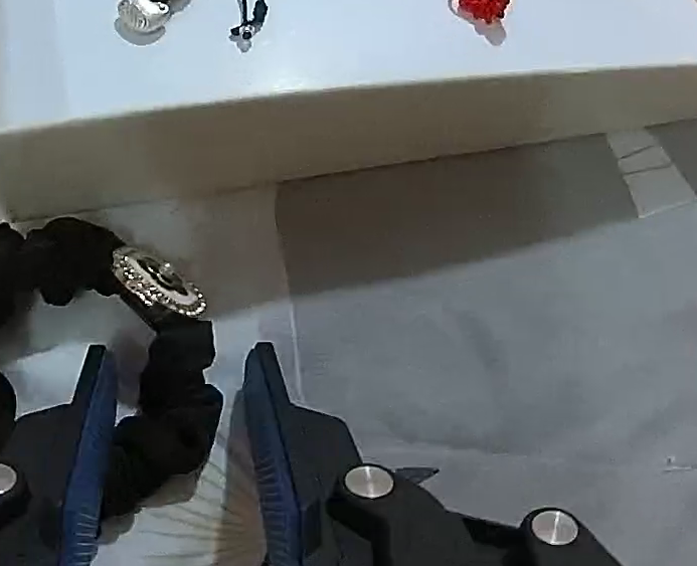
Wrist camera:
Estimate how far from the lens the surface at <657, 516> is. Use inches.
5.5 in.
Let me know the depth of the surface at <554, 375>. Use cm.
14.9 cm.
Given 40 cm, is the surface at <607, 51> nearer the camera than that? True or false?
True.
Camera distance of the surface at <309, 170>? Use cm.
15.0 cm.
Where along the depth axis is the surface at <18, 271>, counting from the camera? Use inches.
4.4 in.
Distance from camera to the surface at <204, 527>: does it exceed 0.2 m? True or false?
False.
